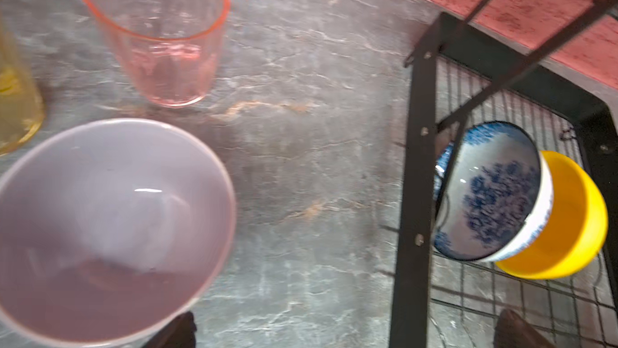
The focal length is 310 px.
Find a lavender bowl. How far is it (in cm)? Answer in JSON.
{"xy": [103, 229], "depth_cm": 21.1}
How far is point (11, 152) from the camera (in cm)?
20.9
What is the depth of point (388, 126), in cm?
34.3
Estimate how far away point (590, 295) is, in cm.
33.2
